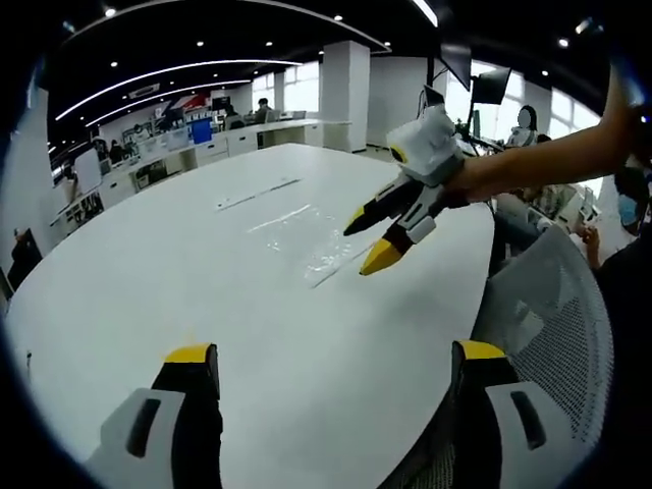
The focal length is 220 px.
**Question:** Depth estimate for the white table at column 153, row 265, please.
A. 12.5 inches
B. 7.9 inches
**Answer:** A.

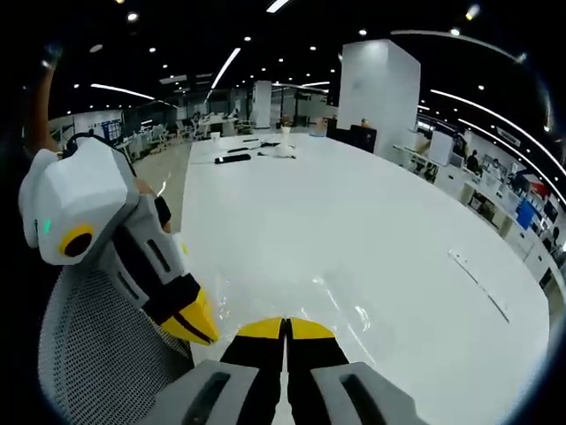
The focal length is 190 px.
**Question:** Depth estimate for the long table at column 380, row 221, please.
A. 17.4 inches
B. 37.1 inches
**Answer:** A.

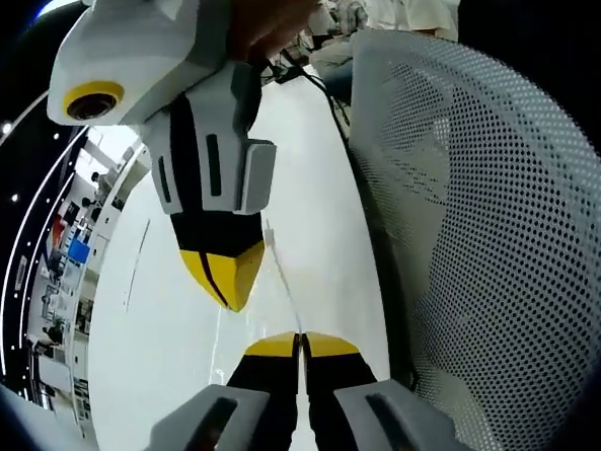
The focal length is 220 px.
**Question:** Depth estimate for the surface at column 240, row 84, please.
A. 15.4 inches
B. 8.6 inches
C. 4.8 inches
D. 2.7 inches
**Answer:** D.

